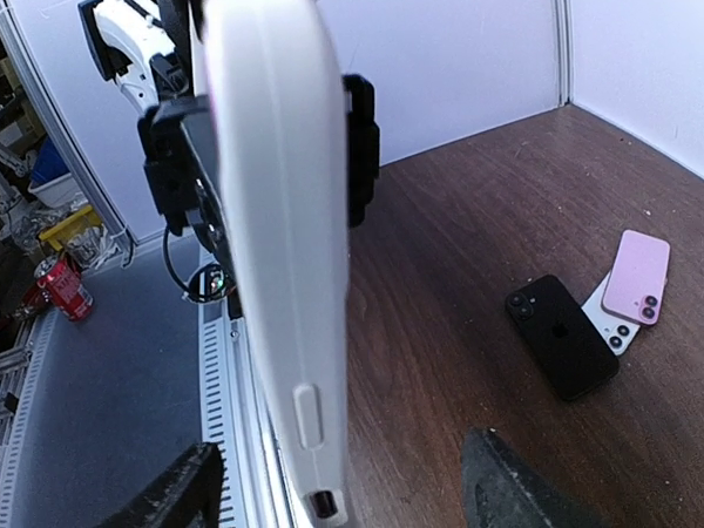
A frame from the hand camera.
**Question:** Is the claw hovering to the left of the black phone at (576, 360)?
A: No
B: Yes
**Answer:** B

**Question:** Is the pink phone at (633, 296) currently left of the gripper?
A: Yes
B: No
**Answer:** B

